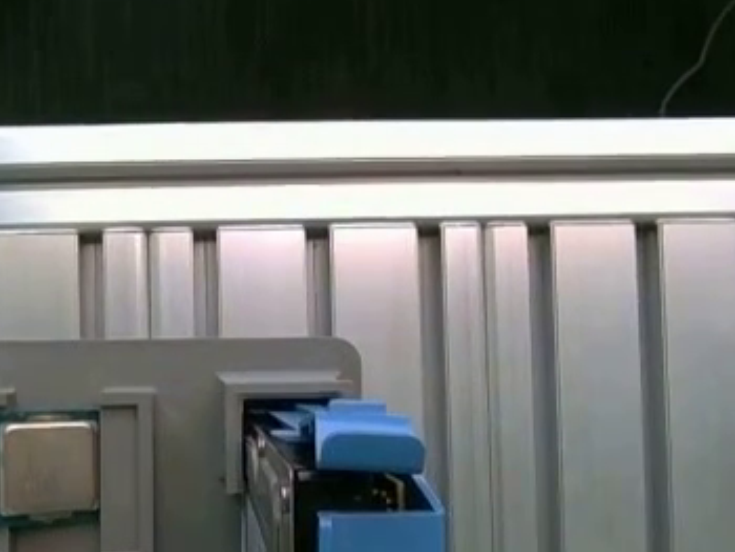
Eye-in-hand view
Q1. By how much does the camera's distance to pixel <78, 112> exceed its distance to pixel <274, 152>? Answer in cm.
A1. 75.4 centimeters

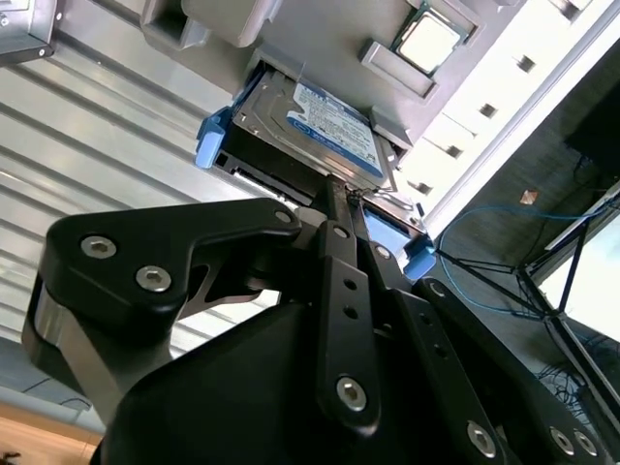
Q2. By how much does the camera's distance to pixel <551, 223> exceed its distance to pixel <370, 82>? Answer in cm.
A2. 95.0 centimeters

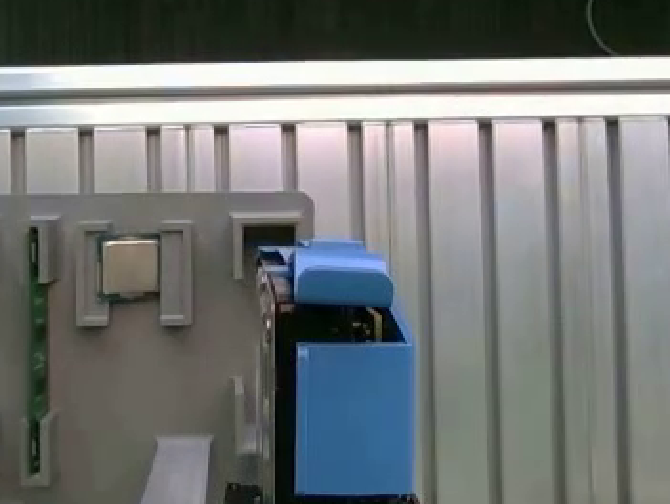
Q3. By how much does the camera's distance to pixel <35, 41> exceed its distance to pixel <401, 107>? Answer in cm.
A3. 73.3 centimeters

